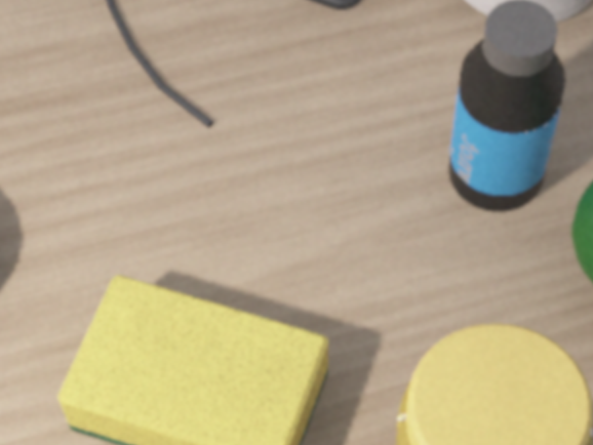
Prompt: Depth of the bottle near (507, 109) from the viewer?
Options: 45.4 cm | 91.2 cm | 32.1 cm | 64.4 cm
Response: 64.4 cm

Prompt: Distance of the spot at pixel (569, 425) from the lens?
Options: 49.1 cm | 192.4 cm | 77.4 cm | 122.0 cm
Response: 49.1 cm

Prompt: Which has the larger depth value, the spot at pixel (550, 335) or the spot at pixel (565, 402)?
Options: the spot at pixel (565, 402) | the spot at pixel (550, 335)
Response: the spot at pixel (550, 335)

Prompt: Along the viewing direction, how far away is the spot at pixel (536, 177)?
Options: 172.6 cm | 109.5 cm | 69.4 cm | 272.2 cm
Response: 69.4 cm

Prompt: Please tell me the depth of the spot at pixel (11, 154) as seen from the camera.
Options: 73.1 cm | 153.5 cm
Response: 73.1 cm

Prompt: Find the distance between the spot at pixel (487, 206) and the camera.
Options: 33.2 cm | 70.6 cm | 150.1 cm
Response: 70.6 cm

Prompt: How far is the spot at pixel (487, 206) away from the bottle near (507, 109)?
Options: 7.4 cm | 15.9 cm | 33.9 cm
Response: 7.4 cm

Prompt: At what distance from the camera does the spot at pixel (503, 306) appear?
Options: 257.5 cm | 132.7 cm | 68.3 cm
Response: 68.3 cm

